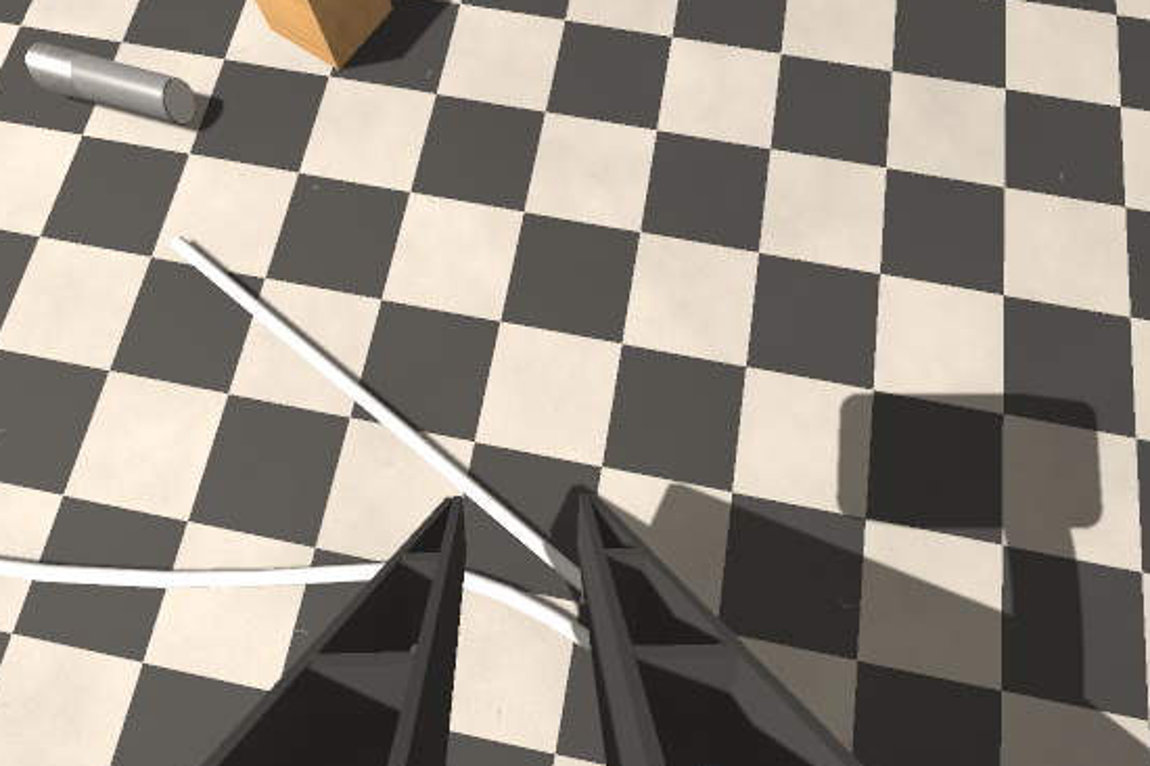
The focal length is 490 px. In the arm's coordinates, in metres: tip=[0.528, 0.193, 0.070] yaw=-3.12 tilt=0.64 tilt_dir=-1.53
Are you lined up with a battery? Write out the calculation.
Battery: at (111, 84)
Spot straight below the gripper: (523, 516)
Offset right in the image ≈ -0.131 m
Offset up in the image ≈ 0.141 m
Image right, in the arm's axes = (cos(yaw), sin(yaw)) = (cos(-3.12), sin(-3.12)) = (-1.000, -0.022)
Image up, in the arm's axes = (-sin(yaw), cos(yaw)) = (0.022, -1.000)
Move = offset right * image right + offset up * image up = -0.131 * (-1.000, -0.022) + 0.141 * (0.022, -1.000) = (0.134, -0.138) m
New position = tip + move = (0.528, 0.193) + (0.134, -0.138) = (0.662, 0.055) m
Distance to move = sqrt(0.134^2 + (-0.138)^2) = 0.192 m
Lined up (within 0.02 m)? 0.192 >= 0.02, so no
